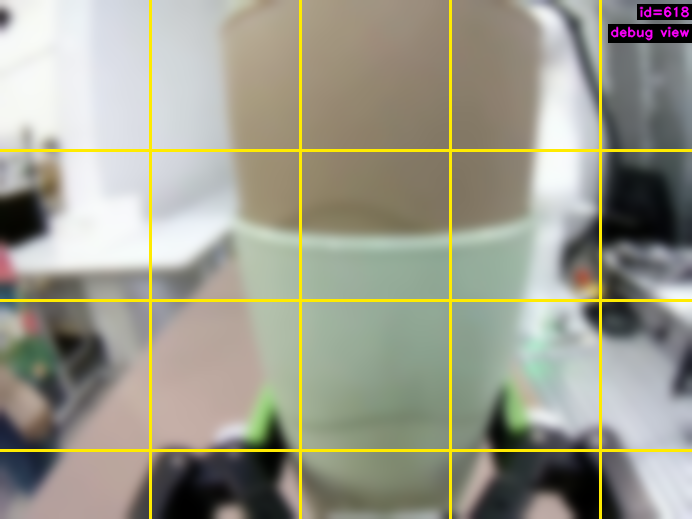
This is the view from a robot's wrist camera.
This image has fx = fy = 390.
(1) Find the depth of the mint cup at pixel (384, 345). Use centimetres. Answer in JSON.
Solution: {"value_cm": 7.7}
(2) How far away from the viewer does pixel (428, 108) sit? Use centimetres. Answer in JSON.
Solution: {"value_cm": 6.2}
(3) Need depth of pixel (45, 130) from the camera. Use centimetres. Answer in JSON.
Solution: {"value_cm": 226.6}
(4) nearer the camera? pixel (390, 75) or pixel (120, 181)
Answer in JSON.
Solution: {"value": "pixel (390, 75)"}
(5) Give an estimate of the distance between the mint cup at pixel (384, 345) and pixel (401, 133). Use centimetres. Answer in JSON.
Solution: {"value_cm": 4.1}
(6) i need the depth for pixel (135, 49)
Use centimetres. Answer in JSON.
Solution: {"value_cm": 180.4}
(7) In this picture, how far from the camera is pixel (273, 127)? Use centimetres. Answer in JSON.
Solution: {"value_cm": 6.9}
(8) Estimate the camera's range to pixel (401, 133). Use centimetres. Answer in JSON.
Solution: {"value_cm": 6.4}
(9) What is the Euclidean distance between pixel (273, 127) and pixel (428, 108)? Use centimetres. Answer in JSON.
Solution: {"value_cm": 2.9}
